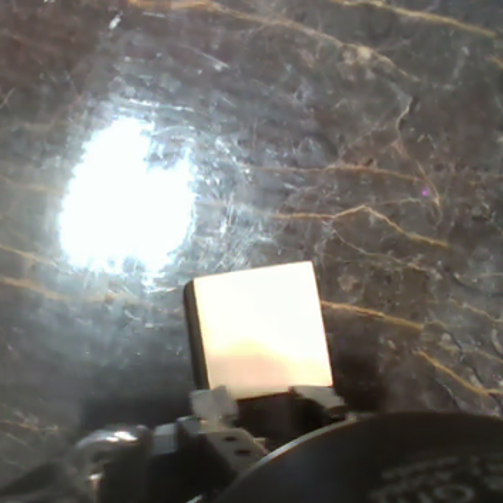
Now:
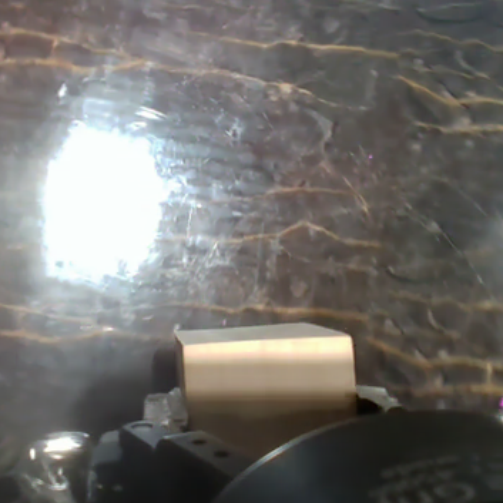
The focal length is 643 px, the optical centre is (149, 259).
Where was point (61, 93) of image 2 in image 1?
[113, 24]
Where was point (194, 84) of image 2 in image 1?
[262, 35]
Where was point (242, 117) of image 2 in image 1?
[311, 78]
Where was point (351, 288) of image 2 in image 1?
[408, 289]
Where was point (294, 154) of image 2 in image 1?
[364, 128]
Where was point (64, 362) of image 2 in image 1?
[70, 323]
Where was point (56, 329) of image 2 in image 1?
[65, 285]
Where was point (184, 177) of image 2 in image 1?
[235, 136]
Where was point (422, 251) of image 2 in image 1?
[495, 260]
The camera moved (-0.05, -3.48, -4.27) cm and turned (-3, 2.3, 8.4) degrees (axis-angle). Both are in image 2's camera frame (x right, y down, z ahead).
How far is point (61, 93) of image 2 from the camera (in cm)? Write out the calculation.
In image 1: (113, 24)
Lens distortion: small
With the camera's turn undone = (113, 24) rotated by (3, -2.3, -8.4) degrees = (49, -6)
Shift in y = -6 − 93 = -99 px
Pixels from centre = -6 − 259 = -265 px
Depth = (focal length × move down − pixels from centre × move ahead) / shift = (643 × (-3.48) − (-265) × (-4.27)) / (-99) = (-2237.64 − 1131.55) / (-99) = -3369.19 / (-99) = 34.0 cm
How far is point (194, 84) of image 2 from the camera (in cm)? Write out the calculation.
In image 1: (262, 35)
Lens distortion: small
With the camera's turn undone = (262, 35) rotated by (3, -2.3, -8.4) degrees = (201, -15)
Shift in y = -15 − 84 = -99 px
Pixels from centre = -15 − 259 = -274 px
Depth = (focal length × move down − pixels from centre × move ahead) / shift = (643 × (-3.48) − (-274) × (-4.27)) / (-99) = (-2237.64 − 1169.98) / (-99) = -3407.62 / (-99) = 34.4 cm
